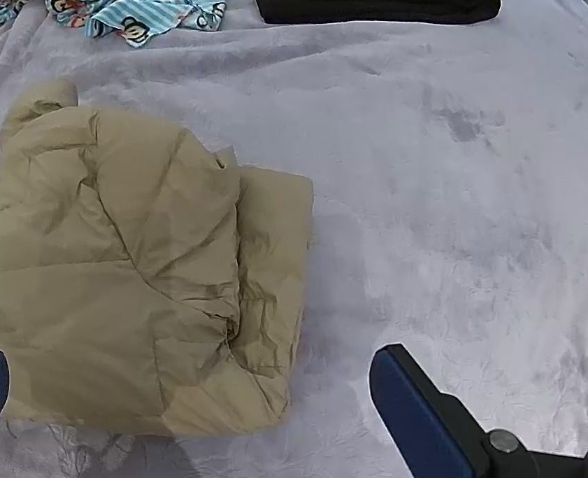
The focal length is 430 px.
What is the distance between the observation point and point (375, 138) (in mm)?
493

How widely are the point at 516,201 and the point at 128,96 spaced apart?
1.624ft

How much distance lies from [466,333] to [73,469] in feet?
1.195

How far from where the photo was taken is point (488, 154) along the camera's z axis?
0.493 m

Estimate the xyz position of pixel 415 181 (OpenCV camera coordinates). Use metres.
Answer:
(0.138, -0.062, 0.465)

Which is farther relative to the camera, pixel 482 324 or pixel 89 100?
pixel 89 100

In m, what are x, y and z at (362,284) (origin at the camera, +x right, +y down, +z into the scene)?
(0.065, 0.042, 0.400)

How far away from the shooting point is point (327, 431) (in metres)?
0.325

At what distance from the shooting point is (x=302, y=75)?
53.5 cm

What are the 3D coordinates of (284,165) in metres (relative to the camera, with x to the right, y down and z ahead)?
(-0.010, -0.079, 0.464)

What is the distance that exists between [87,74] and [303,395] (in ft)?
1.626

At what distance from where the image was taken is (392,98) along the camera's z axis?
0.529 metres

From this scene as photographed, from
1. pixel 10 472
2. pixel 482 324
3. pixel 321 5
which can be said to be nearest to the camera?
pixel 10 472

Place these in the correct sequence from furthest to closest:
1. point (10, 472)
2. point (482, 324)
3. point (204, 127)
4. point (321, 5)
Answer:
point (321, 5) → point (204, 127) → point (482, 324) → point (10, 472)

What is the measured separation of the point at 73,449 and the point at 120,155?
25.1 cm

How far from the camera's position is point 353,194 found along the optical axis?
17.72 inches

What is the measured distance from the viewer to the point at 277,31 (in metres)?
0.579

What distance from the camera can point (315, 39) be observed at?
22.38 inches

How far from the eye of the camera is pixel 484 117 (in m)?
0.529

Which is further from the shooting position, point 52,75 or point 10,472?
point 52,75

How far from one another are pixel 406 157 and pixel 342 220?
0.393 ft

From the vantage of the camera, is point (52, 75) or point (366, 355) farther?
point (52, 75)

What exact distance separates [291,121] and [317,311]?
23.5cm
